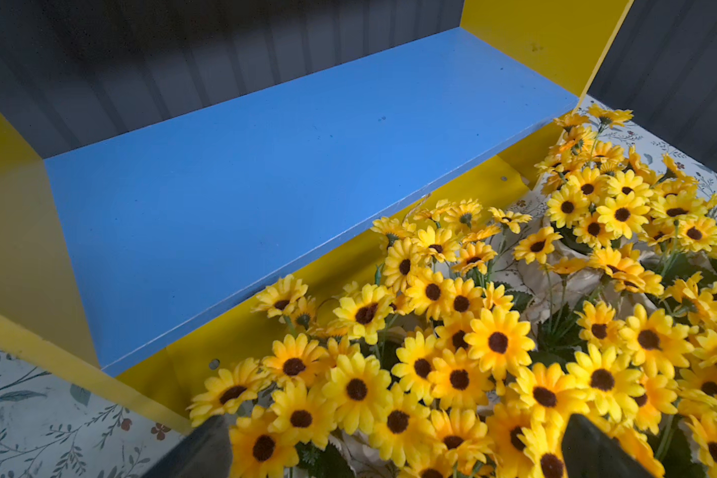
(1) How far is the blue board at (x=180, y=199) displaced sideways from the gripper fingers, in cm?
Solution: 16.7 left
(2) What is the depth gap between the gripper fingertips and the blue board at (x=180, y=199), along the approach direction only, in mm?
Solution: 188
